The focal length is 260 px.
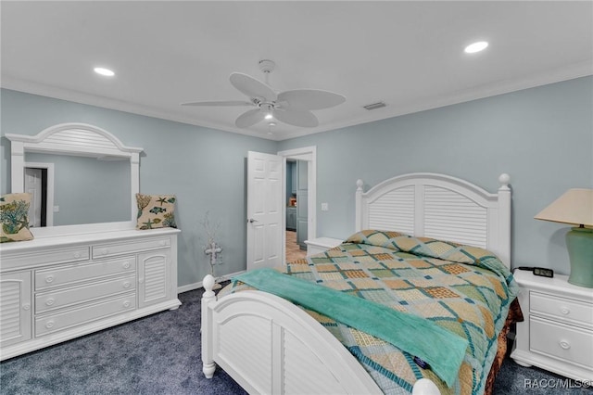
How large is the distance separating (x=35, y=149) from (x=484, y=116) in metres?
4.34

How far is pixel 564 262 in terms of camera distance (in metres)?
2.20

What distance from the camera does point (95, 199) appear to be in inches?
112

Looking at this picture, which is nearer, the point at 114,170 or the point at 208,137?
the point at 114,170

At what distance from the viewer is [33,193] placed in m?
2.50

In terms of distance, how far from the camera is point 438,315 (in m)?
1.36

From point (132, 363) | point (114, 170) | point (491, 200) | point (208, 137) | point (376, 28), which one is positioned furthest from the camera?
point (208, 137)

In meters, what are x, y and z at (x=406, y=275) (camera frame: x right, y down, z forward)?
(0.83, 0.59, 1.98)

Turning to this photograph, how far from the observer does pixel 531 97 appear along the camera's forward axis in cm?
234

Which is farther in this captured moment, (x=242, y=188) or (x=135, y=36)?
(x=242, y=188)

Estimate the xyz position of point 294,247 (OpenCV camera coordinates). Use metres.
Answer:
(-0.06, 1.18, 6.25)

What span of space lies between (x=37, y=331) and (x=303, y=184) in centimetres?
488

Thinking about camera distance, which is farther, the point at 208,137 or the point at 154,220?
the point at 208,137

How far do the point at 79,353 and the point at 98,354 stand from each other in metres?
0.17

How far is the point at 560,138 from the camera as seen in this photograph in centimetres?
221

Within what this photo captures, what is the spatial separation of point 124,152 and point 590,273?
4.35 metres

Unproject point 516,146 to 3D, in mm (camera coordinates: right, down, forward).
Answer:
(2018, -472, 2410)

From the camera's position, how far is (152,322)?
8.86 feet

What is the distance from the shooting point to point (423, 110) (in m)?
2.97

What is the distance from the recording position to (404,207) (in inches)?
121

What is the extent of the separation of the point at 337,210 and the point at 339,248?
1029 mm

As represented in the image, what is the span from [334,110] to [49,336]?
3571 mm

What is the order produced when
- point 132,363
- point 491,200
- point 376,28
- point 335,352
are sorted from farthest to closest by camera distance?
1. point 491,200
2. point 132,363
3. point 376,28
4. point 335,352
